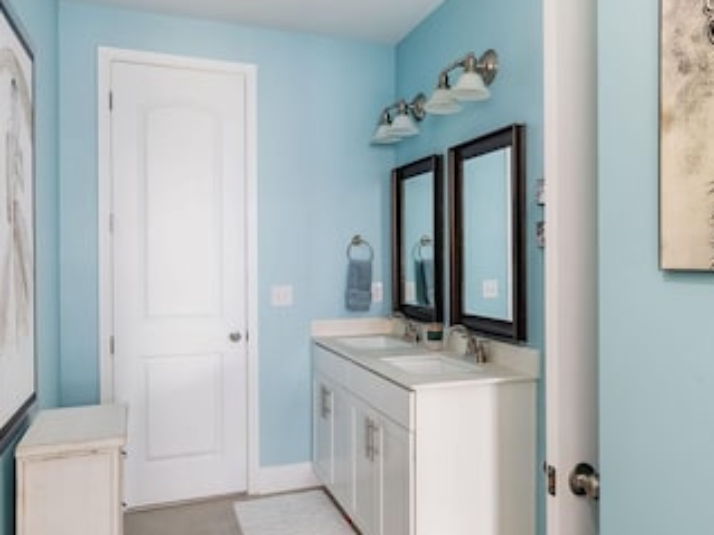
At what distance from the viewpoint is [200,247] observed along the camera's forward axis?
11.4 feet

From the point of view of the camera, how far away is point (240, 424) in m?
3.51

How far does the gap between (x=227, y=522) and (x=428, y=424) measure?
1.48 metres

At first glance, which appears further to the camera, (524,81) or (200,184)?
(200,184)

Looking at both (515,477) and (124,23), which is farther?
(124,23)

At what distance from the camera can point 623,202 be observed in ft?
3.20

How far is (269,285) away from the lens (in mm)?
3562

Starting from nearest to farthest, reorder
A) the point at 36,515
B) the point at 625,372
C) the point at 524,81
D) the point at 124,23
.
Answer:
the point at 625,372 < the point at 36,515 < the point at 524,81 < the point at 124,23

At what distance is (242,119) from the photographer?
139 inches

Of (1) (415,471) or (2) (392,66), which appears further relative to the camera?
(2) (392,66)

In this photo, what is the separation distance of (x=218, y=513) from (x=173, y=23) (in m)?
2.61

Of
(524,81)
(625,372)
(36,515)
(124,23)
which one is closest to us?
(625,372)

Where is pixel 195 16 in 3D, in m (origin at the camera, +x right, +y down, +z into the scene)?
(-0.85, -1.35, 3.42)

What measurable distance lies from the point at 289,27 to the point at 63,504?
265 centimetres

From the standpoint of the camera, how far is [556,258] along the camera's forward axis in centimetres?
109

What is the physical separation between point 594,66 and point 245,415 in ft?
9.47

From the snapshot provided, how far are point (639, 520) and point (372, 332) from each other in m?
2.76

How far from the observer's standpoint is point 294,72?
3.60 meters

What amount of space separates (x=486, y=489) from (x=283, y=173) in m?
2.09

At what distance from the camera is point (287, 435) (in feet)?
11.7

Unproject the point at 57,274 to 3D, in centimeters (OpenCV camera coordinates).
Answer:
(-147, 4, 319)

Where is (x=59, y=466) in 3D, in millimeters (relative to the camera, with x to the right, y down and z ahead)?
(-940, 639, 2043)

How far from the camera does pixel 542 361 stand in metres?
2.34
